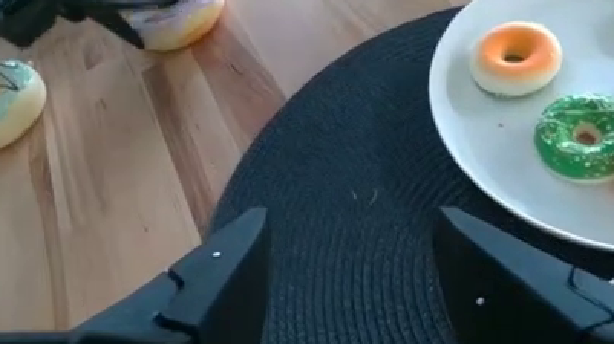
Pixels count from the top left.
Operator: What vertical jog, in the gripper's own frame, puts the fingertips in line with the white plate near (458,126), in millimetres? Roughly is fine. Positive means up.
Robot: -35
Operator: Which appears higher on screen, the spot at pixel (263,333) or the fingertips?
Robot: the fingertips
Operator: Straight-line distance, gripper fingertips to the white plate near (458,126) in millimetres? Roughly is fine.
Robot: 192
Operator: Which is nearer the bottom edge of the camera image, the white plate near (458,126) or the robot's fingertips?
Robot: the robot's fingertips
